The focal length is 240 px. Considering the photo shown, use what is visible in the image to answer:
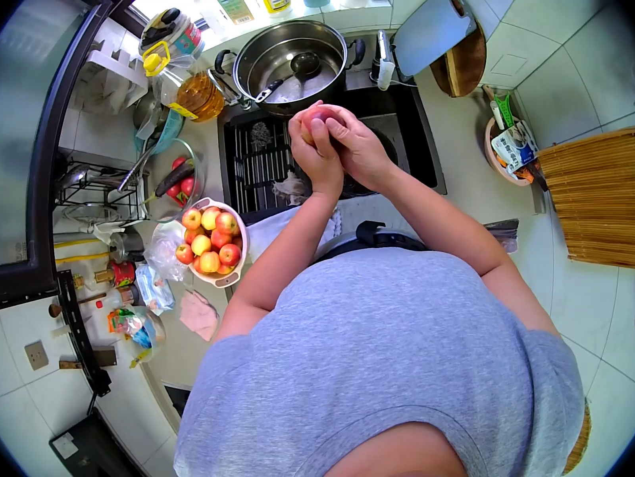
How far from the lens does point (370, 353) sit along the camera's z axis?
0.180 metres

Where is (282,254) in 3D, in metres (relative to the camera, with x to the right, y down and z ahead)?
(-0.052, 0.024, 0.362)

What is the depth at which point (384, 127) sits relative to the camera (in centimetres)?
84.2

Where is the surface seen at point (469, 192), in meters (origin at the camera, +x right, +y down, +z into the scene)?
(0.475, -0.141, 0.643)

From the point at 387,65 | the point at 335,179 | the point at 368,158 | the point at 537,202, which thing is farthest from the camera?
the point at 537,202

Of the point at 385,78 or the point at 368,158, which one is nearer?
the point at 368,158

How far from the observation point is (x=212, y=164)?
72.4cm

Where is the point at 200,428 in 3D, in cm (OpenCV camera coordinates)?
(-10.0, 16.4, 14.3)

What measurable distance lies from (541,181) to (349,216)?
2.011 feet

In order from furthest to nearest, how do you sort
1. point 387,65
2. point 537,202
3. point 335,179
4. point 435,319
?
point 537,202
point 387,65
point 335,179
point 435,319

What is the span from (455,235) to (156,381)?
48.42 inches

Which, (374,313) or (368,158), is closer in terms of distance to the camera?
(374,313)

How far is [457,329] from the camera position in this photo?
171 mm

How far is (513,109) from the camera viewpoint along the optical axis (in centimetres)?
52.2

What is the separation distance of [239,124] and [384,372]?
0.827 metres

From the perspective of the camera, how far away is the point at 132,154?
65.9cm

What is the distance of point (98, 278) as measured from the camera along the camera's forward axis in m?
0.603

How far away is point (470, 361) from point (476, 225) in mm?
227

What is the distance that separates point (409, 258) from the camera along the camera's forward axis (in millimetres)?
257

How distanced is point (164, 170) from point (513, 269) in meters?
1.013

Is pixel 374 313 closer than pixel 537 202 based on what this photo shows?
Yes

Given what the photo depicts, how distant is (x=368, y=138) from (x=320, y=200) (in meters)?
0.117

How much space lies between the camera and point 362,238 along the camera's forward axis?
383 mm
